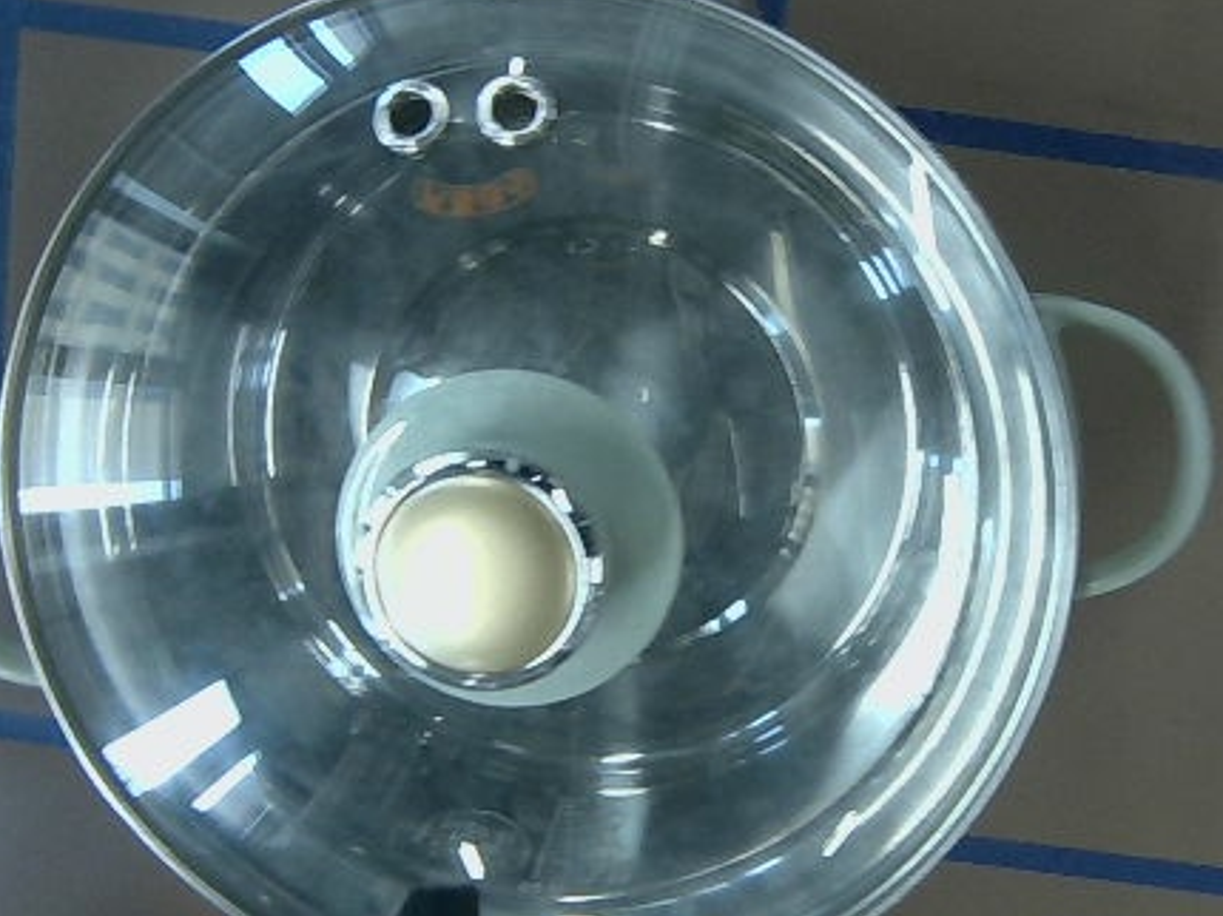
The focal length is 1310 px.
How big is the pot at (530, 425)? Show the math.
True span ≈ 24.9 cm
Edge pixels: (105, 156), (965, 825)
Apparent span = √((965 − 105)² + (825 − 156)²) = 1090 px
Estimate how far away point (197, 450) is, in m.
0.33
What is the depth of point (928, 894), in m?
0.46
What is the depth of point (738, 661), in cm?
33.7
